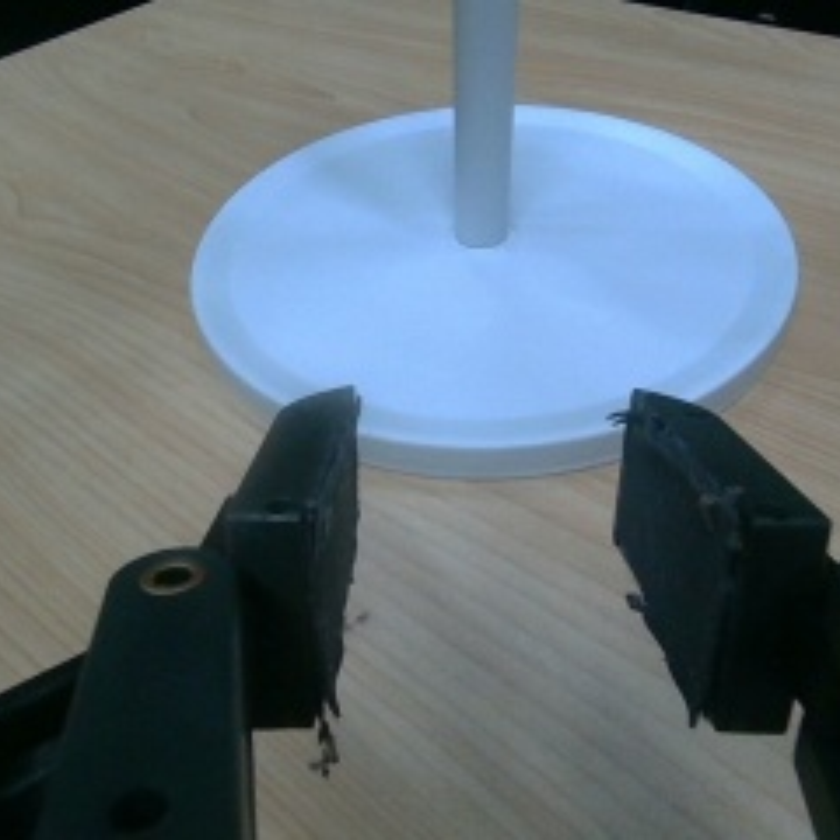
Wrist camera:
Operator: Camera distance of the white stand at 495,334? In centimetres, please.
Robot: Roughly 23.7 centimetres.
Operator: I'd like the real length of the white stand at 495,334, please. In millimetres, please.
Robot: Roughly 198 millimetres.
